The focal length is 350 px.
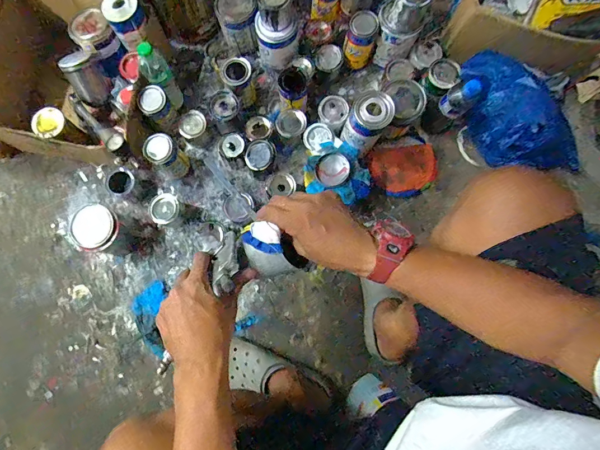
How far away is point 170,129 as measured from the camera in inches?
32.25

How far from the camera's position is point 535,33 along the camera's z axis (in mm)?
770

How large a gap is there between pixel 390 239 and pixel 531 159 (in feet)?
1.982

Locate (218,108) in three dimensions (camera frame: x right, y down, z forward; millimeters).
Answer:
(-199, -281, 822)

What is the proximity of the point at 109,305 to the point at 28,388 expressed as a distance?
275mm

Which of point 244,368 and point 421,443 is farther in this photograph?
point 244,368

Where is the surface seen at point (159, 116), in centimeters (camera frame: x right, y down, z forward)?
(-33.5, -25.7, 79.4)

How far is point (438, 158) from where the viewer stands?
3.041 ft

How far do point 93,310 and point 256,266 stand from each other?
590 mm

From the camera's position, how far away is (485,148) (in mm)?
870

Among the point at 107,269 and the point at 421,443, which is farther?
the point at 107,269

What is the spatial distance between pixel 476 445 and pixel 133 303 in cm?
74.7

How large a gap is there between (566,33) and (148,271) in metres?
1.045

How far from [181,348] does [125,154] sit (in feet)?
1.581

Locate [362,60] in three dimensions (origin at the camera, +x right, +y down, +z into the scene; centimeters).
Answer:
(15.5, -41.6, 89.7)

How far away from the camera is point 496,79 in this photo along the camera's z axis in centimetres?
76.6

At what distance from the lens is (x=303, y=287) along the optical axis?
858 mm

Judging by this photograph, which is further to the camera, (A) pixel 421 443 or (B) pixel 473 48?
(B) pixel 473 48

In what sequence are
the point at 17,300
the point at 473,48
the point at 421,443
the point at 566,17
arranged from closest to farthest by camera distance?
the point at 421,443
the point at 566,17
the point at 17,300
the point at 473,48

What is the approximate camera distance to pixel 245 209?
80.8 cm

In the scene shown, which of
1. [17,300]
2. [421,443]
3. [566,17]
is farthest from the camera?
[17,300]

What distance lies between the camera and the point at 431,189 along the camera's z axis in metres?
0.899

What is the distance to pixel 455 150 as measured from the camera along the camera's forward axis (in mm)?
906
